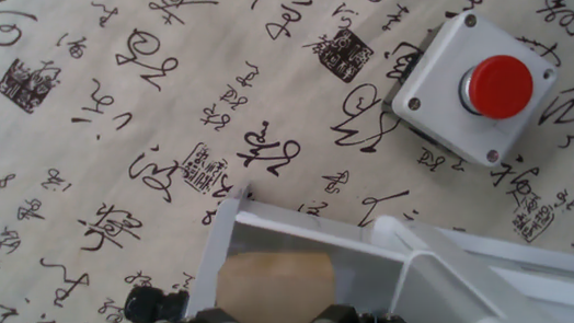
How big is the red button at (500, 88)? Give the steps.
Real size: about 3.2 cm
Edges: (494, 119), (507, 56)
Size in the image = sqrt((507 - 494)^2 + (119 - 56)^2) = 64 px
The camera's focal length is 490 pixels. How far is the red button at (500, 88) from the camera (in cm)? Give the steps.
Distance = focal length * real size / size in the image = 490 * 3.2 / 64 = 24.5 cm
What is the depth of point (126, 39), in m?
0.334
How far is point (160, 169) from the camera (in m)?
0.346
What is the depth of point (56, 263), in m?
0.353
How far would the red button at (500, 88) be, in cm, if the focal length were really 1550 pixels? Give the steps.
Distance = focal length * real size / size in the image = 1550 * 3.2 / 64 = 77.5 cm
